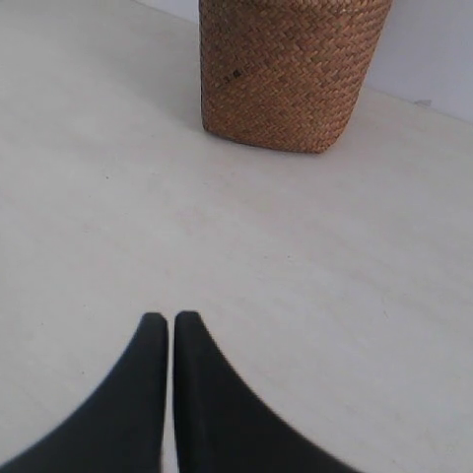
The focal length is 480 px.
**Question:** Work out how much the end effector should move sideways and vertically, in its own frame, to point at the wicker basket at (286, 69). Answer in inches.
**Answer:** 4.6in to the right, then 1.5in up

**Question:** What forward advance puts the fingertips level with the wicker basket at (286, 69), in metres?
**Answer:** 0.411m

